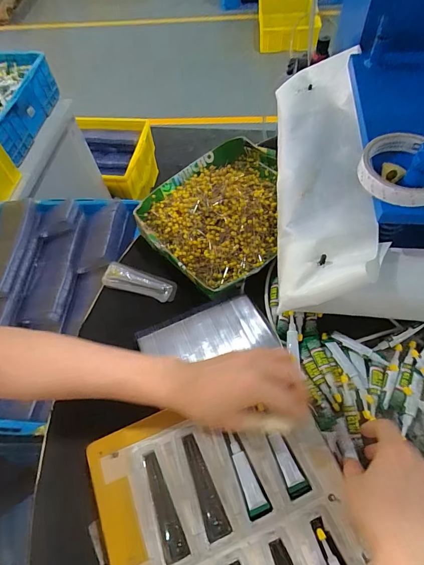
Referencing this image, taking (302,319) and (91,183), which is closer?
(302,319)

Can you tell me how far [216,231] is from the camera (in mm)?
500

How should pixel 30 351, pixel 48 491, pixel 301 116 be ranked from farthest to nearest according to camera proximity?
pixel 301 116 > pixel 48 491 > pixel 30 351

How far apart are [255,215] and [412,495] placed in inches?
14.62

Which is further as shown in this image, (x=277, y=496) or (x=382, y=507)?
(x=277, y=496)

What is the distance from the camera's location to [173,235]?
51.4cm

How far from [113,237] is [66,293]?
151 mm

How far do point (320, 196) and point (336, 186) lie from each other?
0.03 m

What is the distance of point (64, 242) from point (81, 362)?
1.684ft

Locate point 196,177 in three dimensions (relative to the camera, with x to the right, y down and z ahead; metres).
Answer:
(-0.025, -0.172, 0.558)

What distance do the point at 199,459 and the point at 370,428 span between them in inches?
6.98

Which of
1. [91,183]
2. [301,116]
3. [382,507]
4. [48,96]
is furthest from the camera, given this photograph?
[91,183]

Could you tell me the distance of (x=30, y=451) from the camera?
26.59 inches

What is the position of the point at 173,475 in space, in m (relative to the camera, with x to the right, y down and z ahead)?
(-0.039, 0.192, 0.340)

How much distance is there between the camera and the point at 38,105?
1.00 metres

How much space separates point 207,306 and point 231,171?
0.24 m

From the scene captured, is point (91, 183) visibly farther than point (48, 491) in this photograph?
Yes

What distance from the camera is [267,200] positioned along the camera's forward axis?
0.52 m

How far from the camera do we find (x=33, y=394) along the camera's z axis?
32.4 centimetres

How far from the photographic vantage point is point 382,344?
423 mm

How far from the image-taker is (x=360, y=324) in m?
0.44

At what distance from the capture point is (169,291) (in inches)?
19.03

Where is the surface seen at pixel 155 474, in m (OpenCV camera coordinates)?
(-0.056, 0.193, 0.342)
